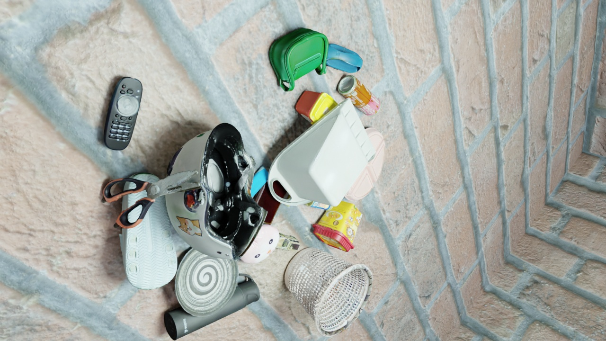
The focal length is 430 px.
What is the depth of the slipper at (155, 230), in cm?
88.1
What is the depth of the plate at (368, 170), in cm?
130.3
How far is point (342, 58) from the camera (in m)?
1.05
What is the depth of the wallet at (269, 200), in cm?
112.0
